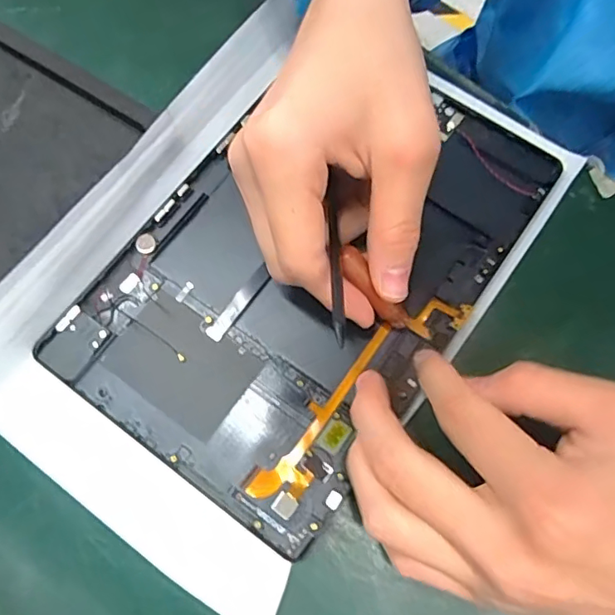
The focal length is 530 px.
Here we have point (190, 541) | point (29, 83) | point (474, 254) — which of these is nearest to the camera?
point (190, 541)

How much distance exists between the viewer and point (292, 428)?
9.44 inches

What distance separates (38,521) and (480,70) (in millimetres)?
386

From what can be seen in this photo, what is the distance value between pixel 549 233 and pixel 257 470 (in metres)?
0.187

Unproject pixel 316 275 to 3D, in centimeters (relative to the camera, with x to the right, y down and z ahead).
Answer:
(0.4, -1.3, 21.4)

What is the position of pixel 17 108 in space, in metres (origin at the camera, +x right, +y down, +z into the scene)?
(-0.154, -0.106, 0.287)

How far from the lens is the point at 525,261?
0.264 metres

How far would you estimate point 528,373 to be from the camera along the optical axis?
0.671ft

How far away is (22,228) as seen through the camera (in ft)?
0.866

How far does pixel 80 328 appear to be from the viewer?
254 mm

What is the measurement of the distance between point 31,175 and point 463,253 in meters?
0.225

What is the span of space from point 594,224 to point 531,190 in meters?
0.038

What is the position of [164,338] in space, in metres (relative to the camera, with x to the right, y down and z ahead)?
(-0.068, 0.015, 0.254)

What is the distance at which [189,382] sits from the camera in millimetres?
247

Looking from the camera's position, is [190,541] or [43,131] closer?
[190,541]

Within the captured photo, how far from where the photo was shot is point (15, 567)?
0.732 feet

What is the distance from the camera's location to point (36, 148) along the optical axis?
281 millimetres

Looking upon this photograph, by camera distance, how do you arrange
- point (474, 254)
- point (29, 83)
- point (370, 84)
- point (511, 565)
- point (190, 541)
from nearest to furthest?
1. point (511, 565)
2. point (370, 84)
3. point (190, 541)
4. point (474, 254)
5. point (29, 83)

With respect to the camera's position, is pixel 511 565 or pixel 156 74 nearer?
pixel 511 565

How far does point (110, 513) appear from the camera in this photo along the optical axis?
0.745 ft

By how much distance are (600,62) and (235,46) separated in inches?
7.40

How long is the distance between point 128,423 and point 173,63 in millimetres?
206

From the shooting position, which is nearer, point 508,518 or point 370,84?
point 508,518
